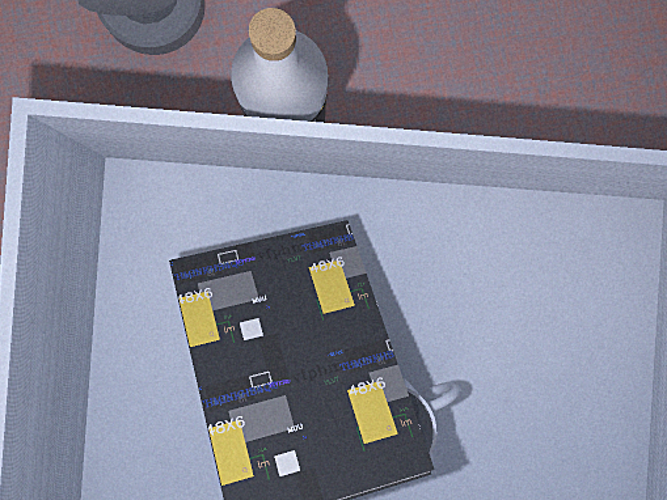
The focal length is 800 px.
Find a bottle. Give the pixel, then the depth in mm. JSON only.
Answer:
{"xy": [279, 71], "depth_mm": 564}

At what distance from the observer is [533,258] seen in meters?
0.820

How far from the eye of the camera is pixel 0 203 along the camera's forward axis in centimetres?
81.2

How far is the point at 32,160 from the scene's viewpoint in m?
0.611

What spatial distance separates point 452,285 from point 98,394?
1.219 feet

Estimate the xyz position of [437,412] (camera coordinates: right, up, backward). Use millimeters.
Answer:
(107, -168, -813)

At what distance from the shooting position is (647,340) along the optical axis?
82.1 centimetres

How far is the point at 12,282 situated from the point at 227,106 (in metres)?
0.310

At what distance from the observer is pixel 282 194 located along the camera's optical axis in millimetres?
816

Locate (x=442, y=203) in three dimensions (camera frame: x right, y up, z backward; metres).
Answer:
(0.113, 0.048, -0.820)

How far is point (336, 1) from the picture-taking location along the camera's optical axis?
32.53 inches

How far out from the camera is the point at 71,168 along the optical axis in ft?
2.317

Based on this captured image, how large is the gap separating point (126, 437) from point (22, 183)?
0.316 meters

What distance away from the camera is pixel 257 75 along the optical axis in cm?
58.9

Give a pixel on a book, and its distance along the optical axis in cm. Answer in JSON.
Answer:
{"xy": [296, 376], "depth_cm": 66.9}
